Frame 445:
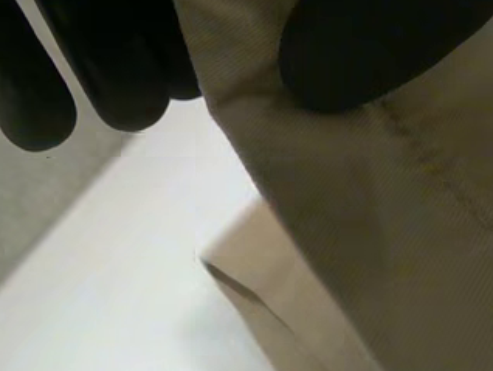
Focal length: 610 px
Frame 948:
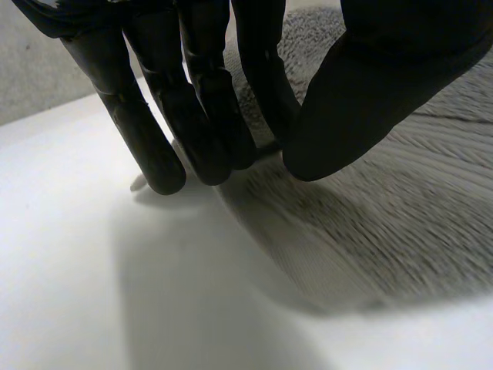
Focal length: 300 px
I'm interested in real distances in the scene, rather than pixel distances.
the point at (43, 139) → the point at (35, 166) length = 0.09 meters.
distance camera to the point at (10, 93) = 0.51 meters.
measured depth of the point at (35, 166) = 0.31 meters.
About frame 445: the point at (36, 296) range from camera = 0.54 meters.
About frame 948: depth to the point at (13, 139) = 0.42 meters.
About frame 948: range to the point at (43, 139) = 0.38 meters.
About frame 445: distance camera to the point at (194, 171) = 0.49 meters.
